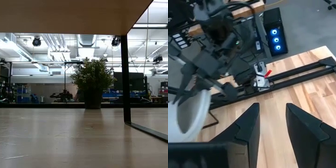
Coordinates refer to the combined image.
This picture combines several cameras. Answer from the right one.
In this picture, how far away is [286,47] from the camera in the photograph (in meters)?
2.023

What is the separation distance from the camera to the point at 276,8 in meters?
2.040

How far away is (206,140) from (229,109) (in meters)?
0.153

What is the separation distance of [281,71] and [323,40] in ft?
5.481

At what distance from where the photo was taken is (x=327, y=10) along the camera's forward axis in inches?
99.96

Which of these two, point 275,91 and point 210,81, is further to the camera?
point 275,91

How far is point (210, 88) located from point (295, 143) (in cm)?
29.6

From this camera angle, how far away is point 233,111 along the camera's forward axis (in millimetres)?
660

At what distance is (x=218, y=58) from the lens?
32.3 cm

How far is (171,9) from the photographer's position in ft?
5.002

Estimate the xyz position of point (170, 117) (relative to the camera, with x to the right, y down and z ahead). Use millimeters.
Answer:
(-178, 72, 340)

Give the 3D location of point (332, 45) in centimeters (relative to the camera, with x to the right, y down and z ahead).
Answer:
(106.2, -51.4, 191.9)

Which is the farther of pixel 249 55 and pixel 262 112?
pixel 249 55

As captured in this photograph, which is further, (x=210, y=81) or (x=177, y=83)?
(x=177, y=83)

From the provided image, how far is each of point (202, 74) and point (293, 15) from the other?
9.601 feet

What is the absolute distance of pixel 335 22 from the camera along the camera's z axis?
7.297 feet

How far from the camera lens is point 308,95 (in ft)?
1.914
